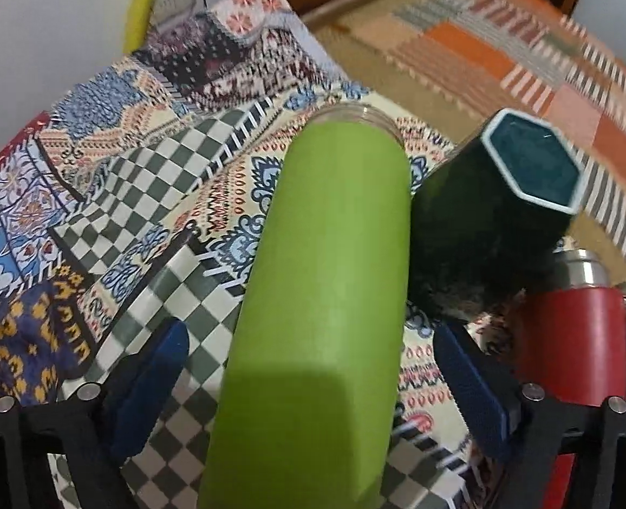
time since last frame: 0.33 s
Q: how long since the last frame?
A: 0.33 s
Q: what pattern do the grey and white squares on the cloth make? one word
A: checkered
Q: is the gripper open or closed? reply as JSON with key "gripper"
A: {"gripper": "open"}
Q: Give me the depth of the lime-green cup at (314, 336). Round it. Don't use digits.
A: ten centimetres
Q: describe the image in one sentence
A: A gripper is positioned over a few drink containers lying on colourful patterned fabric.
